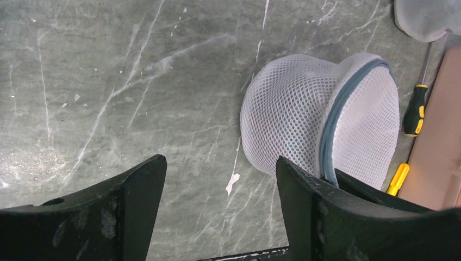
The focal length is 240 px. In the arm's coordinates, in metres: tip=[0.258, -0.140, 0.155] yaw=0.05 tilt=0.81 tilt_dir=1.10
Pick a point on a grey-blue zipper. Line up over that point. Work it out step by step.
Grey-blue zipper: at (325, 160)
Where the gripper would land: (168, 124)
Offset right in the image ≈ 0.093 m
Offset up in the image ≈ -0.014 m
Image right, in the arm's axes = (cos(yaw), sin(yaw)) = (cos(0.05), sin(0.05)) = (0.999, 0.050)
Image up, in the arm's axes = (-sin(yaw), cos(yaw)) = (-0.050, 0.999)
Move = offset right × image right + offset up × image up = 0.093 × (0.999, 0.050) + (-0.014) × (-0.050, 0.999) = (0.094, -0.009) m
Target = tip + move = (0.258, -0.140) + (0.094, -0.009) = (0.352, -0.149) m
Length of the move = √(0.094² + (-0.009)²) = 0.094 m
Already lined up (within 0.02 m)? 0.094 ≥ 0.02, so no
